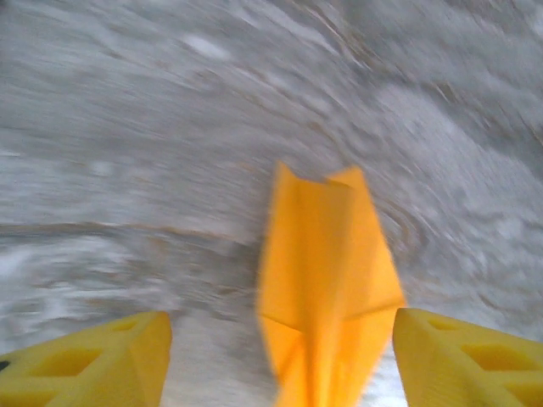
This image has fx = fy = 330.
the paper plane @ (327,281) depth estimate: 217 mm
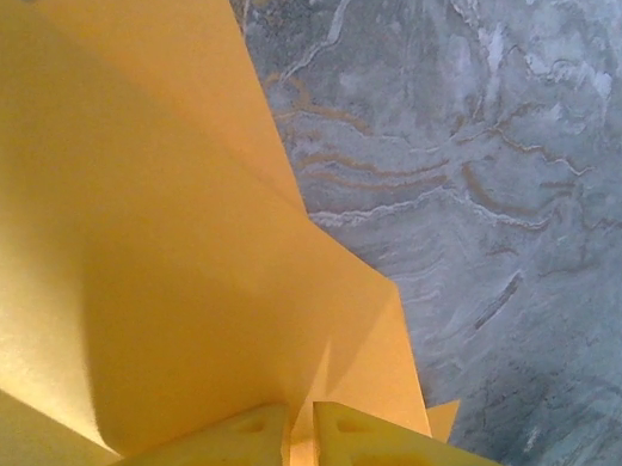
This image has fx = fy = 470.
the point at (519,20) depth estimate: 115 mm
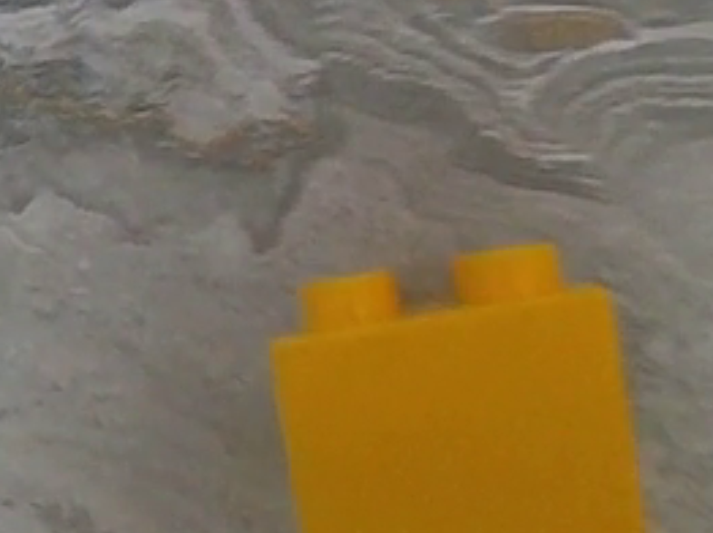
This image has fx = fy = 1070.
the point at (284,401) depth estimate: 106 mm
